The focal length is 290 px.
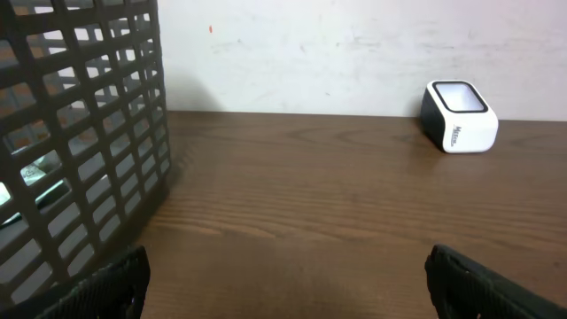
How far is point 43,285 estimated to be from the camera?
198 millimetres

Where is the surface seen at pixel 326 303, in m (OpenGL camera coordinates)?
(0.037, -0.128, -0.256)

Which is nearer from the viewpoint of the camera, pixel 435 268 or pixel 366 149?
pixel 435 268

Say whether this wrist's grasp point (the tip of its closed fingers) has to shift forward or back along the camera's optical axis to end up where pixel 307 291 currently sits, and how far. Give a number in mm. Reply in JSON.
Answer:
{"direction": "forward", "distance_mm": 170}

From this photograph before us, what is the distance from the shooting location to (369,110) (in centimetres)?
59.9

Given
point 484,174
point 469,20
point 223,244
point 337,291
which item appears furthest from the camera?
point 469,20

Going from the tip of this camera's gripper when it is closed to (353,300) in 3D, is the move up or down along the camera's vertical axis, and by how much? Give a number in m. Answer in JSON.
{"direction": "down", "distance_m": 0.093}

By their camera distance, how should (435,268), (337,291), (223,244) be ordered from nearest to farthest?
1. (435,268)
2. (337,291)
3. (223,244)

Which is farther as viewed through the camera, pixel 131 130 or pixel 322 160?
pixel 322 160

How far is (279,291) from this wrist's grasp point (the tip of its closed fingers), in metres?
0.192

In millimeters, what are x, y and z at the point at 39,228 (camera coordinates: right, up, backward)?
(-160, -45, -185)

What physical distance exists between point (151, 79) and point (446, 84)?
46.7 cm

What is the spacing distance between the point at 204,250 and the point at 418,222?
0.247 metres

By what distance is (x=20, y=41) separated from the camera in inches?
6.17

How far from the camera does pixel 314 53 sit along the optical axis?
0.549 meters

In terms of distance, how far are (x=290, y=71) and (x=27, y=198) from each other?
0.474 meters

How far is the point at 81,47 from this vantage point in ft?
0.651

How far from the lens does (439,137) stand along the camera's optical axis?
472 millimetres

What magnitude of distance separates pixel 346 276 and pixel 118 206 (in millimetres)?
233

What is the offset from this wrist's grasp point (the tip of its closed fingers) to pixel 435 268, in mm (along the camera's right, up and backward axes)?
(46, 1, 10)

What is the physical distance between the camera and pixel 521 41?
0.508m

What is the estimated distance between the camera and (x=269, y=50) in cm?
55.5

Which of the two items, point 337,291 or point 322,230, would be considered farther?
point 322,230

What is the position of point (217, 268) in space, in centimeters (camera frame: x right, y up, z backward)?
(-6.8, -10.9, -28.8)

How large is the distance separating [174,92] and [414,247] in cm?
54.4

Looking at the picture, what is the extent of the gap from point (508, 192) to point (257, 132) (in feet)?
1.311

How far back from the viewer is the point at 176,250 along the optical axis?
1.008 feet
